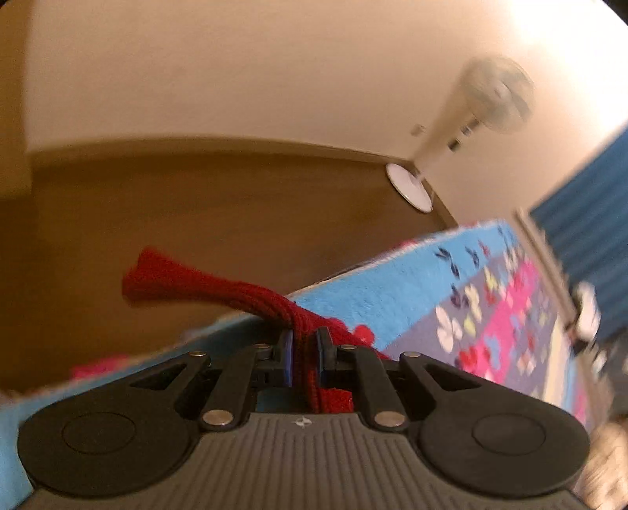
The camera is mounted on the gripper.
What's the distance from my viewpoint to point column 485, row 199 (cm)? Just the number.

158.8

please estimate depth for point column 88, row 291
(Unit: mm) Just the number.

525

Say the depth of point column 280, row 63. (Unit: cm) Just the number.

82.9

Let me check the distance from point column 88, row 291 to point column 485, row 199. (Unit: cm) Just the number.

201.1

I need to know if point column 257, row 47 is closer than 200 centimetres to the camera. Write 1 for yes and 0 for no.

1

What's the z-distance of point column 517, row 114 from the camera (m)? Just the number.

1.106

